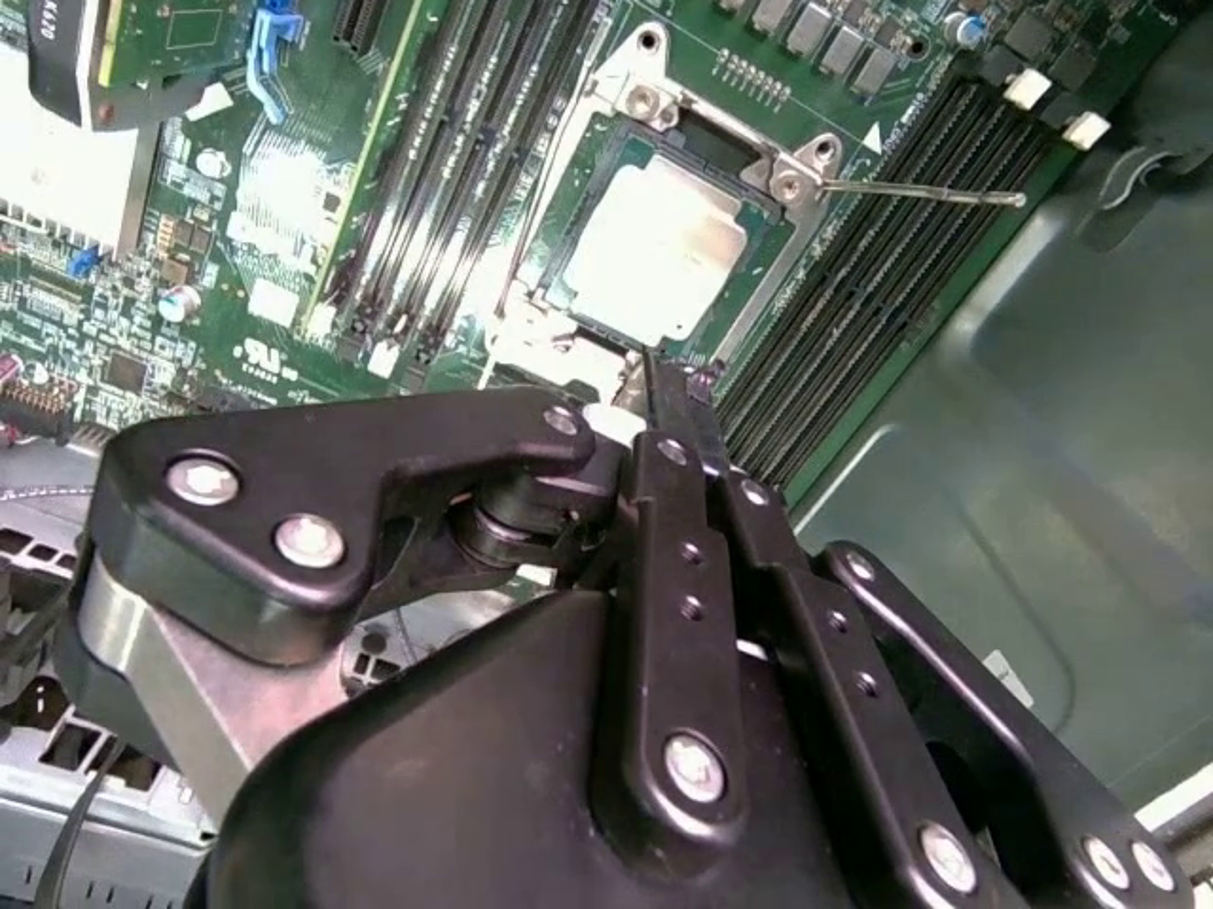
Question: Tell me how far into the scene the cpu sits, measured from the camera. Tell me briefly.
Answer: 21.2 cm.

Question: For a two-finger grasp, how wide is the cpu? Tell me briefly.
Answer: Around 4.3 cm across.

